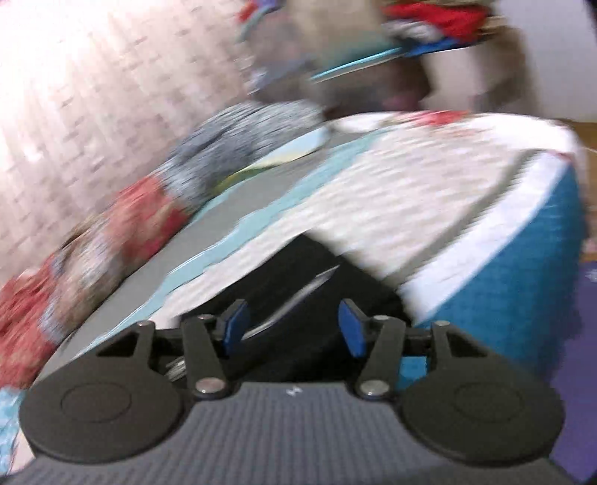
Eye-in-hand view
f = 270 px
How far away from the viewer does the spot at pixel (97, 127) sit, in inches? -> 40.9 inches
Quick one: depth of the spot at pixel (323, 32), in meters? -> 0.580 meters
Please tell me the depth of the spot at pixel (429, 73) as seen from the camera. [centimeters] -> 45.3 centimeters
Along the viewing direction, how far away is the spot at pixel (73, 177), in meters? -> 1.049 meters
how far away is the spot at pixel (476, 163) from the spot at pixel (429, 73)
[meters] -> 0.382 meters
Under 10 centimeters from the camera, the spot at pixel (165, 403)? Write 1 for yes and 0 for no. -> 1
